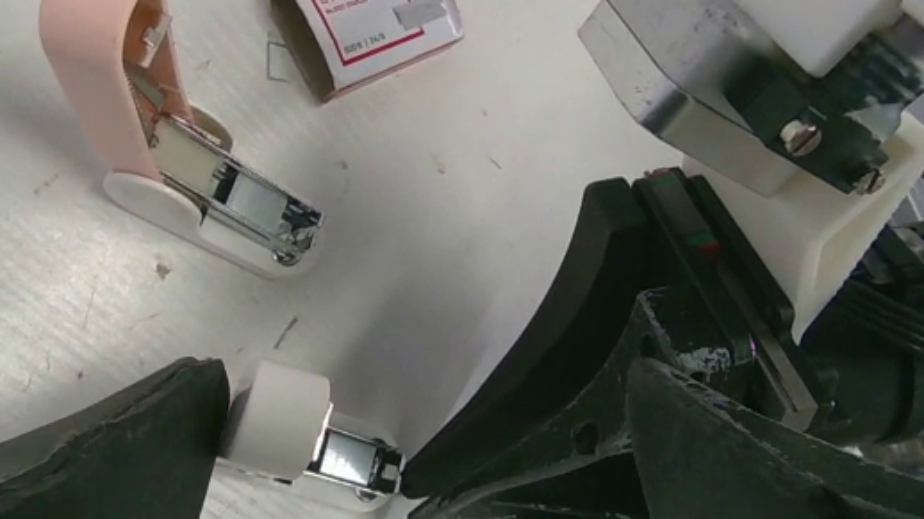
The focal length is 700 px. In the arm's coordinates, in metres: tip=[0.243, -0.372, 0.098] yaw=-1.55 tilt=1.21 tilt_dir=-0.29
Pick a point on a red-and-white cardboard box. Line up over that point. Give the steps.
Red-and-white cardboard box: at (359, 16)
Spot straight below the gripper: (260, 394)
Offset right in the image ≈ 0.018 m
Offset up in the image ≈ 0.124 m
Image right, in the arm's axes = (cos(yaw), sin(yaw)) = (cos(-1.55), sin(-1.55)) = (0.021, -1.000)
Image up, in the arm's axes = (-sin(yaw), cos(yaw)) = (1.000, 0.021)
Move = offset right * image right + offset up * image up = 0.018 * (0.021, -1.000) + 0.124 * (1.000, 0.021) = (0.124, -0.015) m
Goal = tip + move = (0.243, -0.372) + (0.124, -0.015) = (0.367, -0.387) m
Distance to move = sqrt(0.124^2 + (-0.015)^2) = 0.125 m
Lined up before the move (within 0.02 m)? 0.125 >= 0.02, so no
